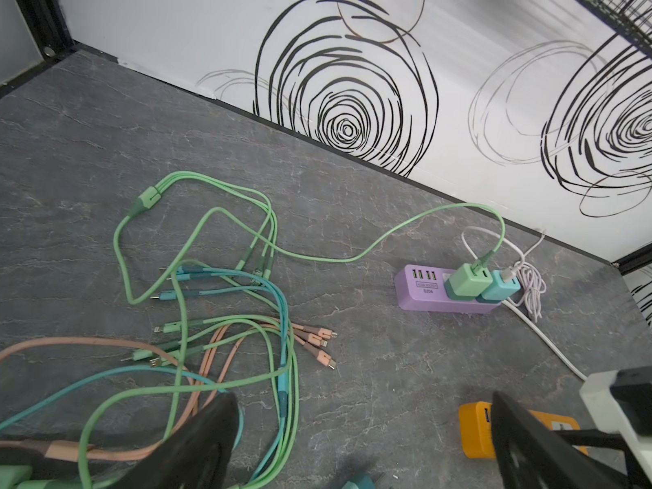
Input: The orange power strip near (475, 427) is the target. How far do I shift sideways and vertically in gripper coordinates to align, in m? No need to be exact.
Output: right 0.12 metres, then down 0.21 metres
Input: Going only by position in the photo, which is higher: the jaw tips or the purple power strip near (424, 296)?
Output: the purple power strip near (424, 296)
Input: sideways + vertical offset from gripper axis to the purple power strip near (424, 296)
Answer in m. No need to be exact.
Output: right 0.08 metres, then down 0.12 metres
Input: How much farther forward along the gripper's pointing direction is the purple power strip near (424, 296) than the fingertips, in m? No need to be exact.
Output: roughly 0.23 metres
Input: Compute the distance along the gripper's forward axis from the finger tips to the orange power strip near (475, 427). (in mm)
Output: roughly 122 millimetres
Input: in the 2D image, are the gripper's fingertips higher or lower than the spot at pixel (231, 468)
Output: higher
